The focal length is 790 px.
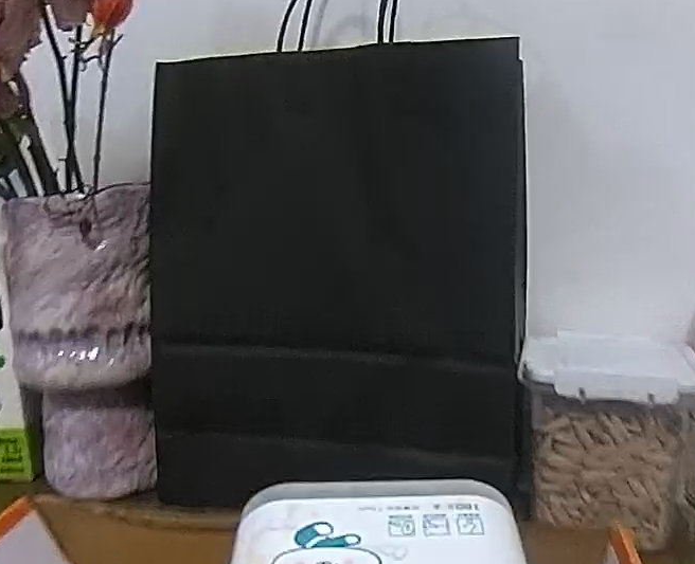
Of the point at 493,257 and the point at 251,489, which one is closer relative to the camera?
the point at 493,257

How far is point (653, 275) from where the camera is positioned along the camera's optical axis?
21.97 inches

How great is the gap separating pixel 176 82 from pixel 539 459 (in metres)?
0.35

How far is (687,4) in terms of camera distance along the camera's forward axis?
52.3cm

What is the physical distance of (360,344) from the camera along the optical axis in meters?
0.51

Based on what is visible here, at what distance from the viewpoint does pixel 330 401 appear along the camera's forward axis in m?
0.52

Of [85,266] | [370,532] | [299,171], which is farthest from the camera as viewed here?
[85,266]

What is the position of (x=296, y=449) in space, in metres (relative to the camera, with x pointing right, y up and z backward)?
(-0.035, -0.113, -0.528)

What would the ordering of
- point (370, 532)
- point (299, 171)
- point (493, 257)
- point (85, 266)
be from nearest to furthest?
point (370, 532), point (493, 257), point (299, 171), point (85, 266)

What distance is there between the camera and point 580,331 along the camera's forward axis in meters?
0.58

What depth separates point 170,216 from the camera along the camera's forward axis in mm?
538

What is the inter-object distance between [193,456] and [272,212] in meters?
0.18

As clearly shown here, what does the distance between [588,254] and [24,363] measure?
433 mm

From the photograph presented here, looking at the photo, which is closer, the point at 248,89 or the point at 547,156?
the point at 248,89

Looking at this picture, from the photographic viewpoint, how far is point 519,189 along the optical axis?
1.513 feet

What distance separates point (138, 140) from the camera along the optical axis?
655 millimetres

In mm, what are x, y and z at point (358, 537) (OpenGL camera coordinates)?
(2, -45, -135)

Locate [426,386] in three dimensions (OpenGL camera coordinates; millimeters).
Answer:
(50, -66, -498)

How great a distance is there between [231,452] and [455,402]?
0.16m

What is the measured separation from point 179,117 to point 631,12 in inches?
12.96

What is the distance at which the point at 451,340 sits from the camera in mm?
489

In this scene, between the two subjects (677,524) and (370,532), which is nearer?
(370,532)

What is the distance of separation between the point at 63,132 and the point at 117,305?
0.458 feet
